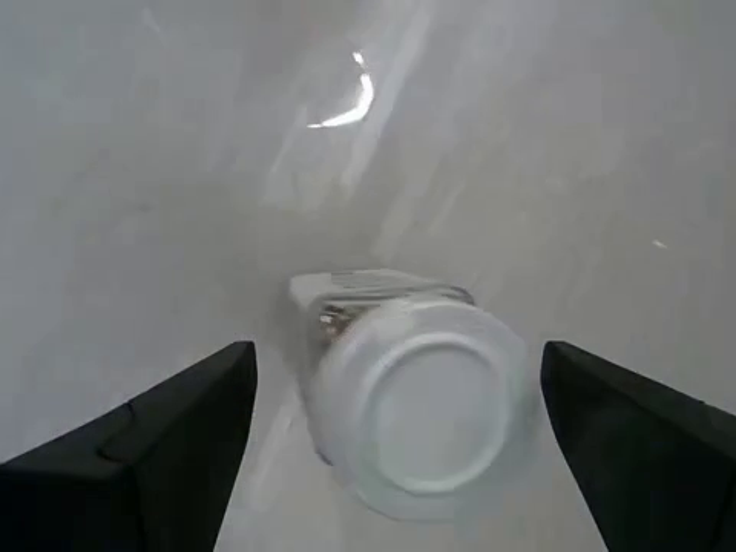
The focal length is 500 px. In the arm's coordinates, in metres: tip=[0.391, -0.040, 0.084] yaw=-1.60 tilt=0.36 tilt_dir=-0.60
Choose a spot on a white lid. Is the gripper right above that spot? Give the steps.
White lid: pixel (425, 402)
Where the gripper would land: (404, 367)
Error right in the image ≈ 0.000 m
Error up in the image ≈ -0.004 m
Image right, in the arm's axes = (cos(yaw), sin(yaw)) = (cos(-1.60), sin(-1.60)) = (-0.029, -1.000)
Image up, in the arm's axes = (-sin(yaw), cos(yaw)) = (1.000, -0.029)
Move = error right · image right + error up · image up = 0.000 · (-0.029, -1.000) + (-0.004) · (1.000, -0.029) = (-0.004, 0.000) m
Target = tip + move = (0.391, -0.040) + (-0.004, 0.000) = (0.387, -0.040) m
Distance to move = √((-0.004)² + 0.000²) = 0.004 m
Lined up (within 0.02 m)? 0.004 < 0.02, so yes
